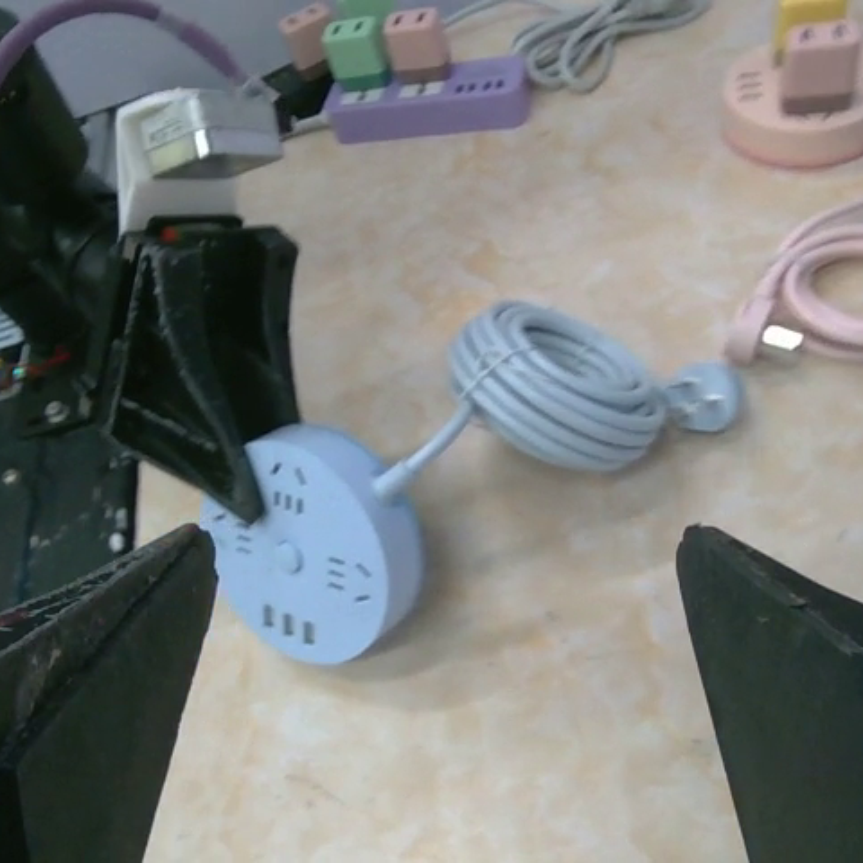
### Camera-to-pink plug at pixel 818,71 range (cm)?
46 centimetres

### Is the pink plug at pixel 818,71 sitting left or right of the fingertips?
right

